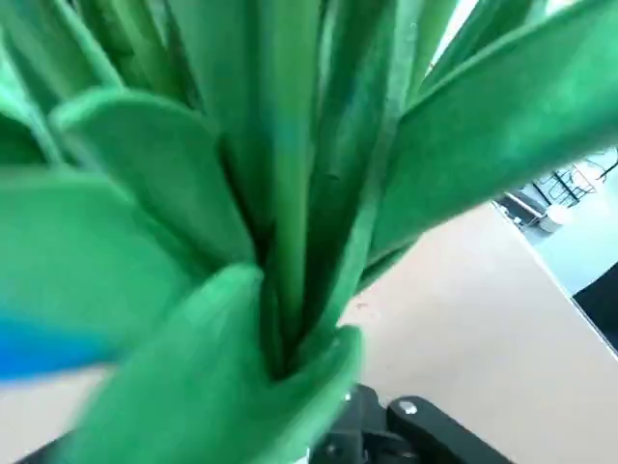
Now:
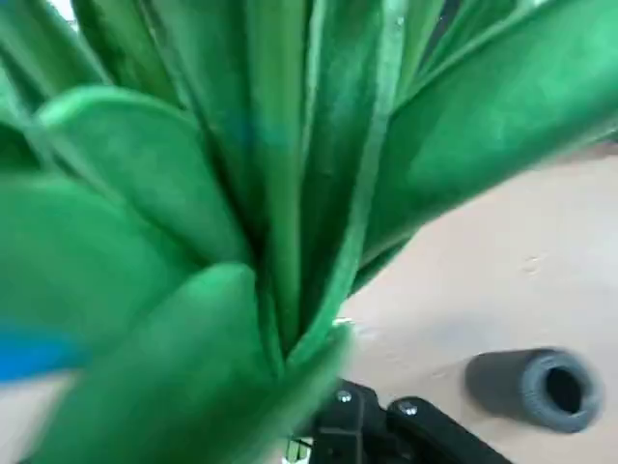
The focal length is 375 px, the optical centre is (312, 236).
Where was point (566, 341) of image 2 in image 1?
[417, 365]
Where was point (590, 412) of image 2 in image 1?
out of view
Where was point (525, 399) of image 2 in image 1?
out of view
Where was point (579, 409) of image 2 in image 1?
out of view
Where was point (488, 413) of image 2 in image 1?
out of view
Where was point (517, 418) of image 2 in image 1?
out of view
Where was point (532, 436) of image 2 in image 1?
out of view
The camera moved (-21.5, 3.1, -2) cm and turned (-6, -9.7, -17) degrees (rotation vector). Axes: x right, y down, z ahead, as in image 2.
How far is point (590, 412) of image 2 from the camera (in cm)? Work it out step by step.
Same point in image 1: out of view, so can't triangulate
Depth ≈ 41.4 cm
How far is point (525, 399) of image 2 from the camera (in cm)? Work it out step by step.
Same point in image 1: out of view, so can't triangulate
Depth ≈ 41.6 cm
